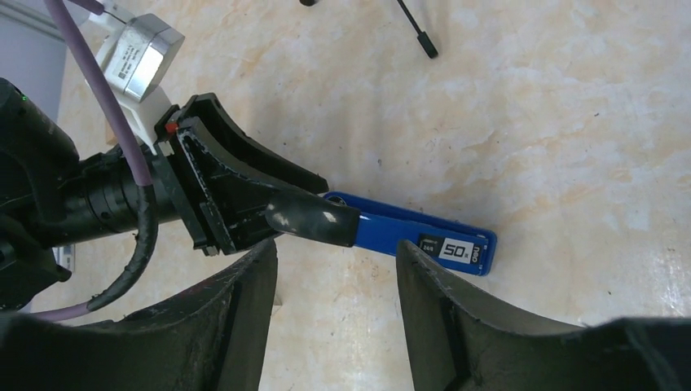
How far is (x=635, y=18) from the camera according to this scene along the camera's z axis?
0.727 ft

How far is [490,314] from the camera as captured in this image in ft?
0.242

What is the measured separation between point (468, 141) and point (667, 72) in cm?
12.0

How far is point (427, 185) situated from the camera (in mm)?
278

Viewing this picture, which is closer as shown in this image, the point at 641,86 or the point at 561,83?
the point at 641,86

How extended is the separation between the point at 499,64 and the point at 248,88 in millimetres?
273

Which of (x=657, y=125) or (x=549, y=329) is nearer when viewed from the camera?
(x=549, y=329)

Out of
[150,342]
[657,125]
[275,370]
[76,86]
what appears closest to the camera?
[150,342]

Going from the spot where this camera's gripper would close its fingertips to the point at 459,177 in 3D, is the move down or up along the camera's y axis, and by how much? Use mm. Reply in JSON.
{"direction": "up", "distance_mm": 36}

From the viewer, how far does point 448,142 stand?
27.4cm

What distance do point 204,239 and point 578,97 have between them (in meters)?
0.272

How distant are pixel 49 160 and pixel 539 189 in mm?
312

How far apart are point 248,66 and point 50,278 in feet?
0.944

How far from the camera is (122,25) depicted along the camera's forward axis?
192mm

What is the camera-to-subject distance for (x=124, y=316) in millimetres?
482

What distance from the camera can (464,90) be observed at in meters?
0.274

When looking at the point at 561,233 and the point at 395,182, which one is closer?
the point at 561,233

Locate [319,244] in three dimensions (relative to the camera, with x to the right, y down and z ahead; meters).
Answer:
(-0.025, 0.043, 0.326)

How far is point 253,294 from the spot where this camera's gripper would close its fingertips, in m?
0.050

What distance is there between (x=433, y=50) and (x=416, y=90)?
0.033 m

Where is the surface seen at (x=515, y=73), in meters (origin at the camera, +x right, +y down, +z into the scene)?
(0.124, -0.091, 0.255)

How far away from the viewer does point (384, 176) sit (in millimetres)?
300

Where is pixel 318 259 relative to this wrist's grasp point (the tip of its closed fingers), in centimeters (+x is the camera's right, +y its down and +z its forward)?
(-2.1, 3.6, 17.5)

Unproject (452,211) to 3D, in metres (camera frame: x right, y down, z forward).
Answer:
(0.080, 0.010, 0.265)

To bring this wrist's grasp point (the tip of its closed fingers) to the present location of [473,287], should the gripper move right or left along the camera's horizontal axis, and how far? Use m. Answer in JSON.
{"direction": "right", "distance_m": 0.038}

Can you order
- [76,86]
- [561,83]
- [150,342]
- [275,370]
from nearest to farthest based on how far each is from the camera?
[150,342], [561,83], [275,370], [76,86]

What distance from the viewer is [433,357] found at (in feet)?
0.289
